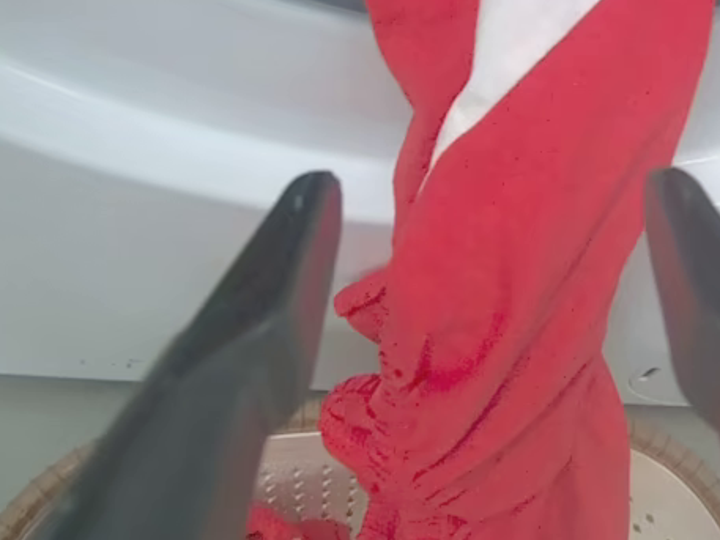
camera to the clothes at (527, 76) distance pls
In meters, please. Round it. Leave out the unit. 0.19
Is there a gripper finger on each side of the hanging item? Yes, there is a dark gripper finger on the left and another on the right.
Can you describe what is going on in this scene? A long piece of red fabric with a white section hangs down in front of a glossy white surface that looks like the front of a washing machine. Below it is a round basket with a pale, perforated inside and more red fabric in it. Two dark gripper fingers reach in from the left and right.
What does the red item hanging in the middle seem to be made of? Soft fabric
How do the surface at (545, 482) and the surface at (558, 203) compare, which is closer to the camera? surface at (558, 203)
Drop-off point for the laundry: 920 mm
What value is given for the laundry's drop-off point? The drop-off point for the laundry is given as 920 mm.
